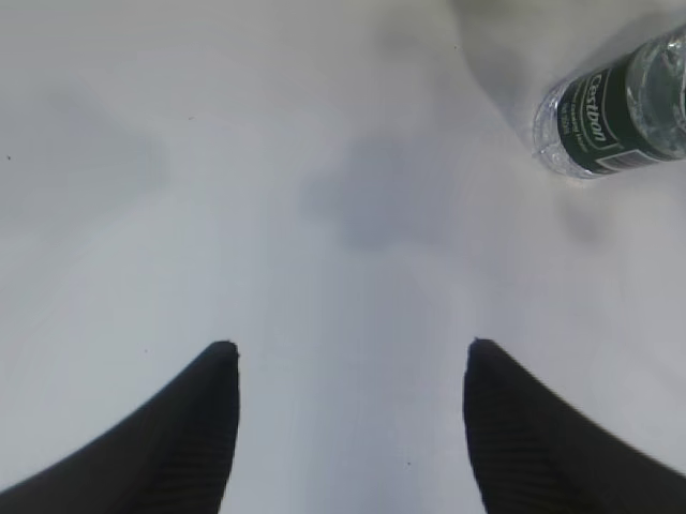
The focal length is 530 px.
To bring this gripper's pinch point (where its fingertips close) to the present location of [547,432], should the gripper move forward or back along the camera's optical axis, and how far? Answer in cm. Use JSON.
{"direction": "back", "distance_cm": 3.9}

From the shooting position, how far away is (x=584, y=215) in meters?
0.319

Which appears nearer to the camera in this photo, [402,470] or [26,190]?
[26,190]

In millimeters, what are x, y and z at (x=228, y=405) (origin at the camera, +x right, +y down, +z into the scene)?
(-24, 34, 110)

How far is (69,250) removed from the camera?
0.258m

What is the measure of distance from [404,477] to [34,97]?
0.889 ft

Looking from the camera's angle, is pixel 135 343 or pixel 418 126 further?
pixel 418 126

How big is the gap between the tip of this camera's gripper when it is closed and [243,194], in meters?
0.173

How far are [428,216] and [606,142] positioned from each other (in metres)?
0.095

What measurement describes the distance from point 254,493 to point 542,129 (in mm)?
253

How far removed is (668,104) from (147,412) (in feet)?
0.753

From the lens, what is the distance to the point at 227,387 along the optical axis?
0.355 feet

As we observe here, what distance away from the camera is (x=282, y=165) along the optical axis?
28.0 cm

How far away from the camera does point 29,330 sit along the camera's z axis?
0.832ft

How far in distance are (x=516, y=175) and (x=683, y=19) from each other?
156 mm

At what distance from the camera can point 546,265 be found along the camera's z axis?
0.312 meters

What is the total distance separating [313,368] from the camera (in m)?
0.281

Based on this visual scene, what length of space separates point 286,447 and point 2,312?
6.02 inches

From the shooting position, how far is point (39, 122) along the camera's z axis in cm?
25.7

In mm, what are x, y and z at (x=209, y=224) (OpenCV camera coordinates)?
(-69, -8, 272)

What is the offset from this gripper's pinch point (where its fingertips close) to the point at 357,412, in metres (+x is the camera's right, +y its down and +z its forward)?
(0.005, 0.062, 0.164)

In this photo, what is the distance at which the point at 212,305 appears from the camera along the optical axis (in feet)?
0.889

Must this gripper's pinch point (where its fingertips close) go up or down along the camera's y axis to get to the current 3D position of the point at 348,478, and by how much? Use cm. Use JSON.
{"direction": "down", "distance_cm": 9.6}

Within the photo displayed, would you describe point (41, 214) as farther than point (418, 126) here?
No

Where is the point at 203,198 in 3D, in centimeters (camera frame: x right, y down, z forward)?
(-7.2, -2.1, 27.1)
